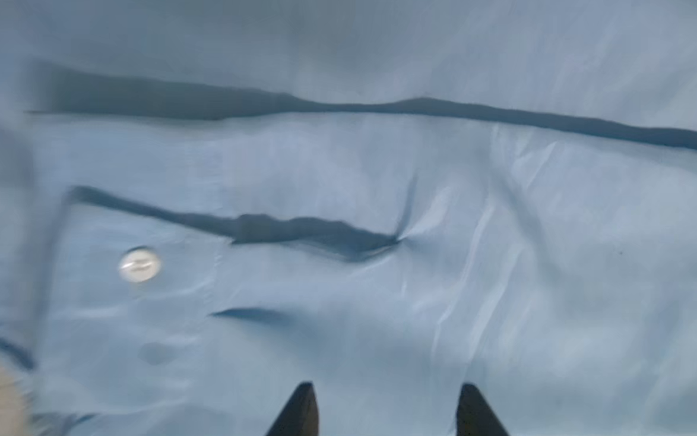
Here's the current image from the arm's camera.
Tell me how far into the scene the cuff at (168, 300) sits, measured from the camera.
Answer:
17.6 cm
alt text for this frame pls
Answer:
Close-up of light blue fabric with a sewn-on button, seen above two dark gripper tips.
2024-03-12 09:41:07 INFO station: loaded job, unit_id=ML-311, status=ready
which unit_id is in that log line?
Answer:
ML-311
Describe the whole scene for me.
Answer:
Light blue fabric, apparently a shirt sleeve and cuff, fills almost the entire view, with creases and a dark fold running across the upper part. A pale round button sits on the left near a slit in the cloth. Two dark gripper tips poke in from the bottom edge.
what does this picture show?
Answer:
A wrist camera view of a creased light blue garment with a pale button on it, and the gripper's two dark tips at the bottom.
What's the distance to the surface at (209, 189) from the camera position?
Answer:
16.2 cm
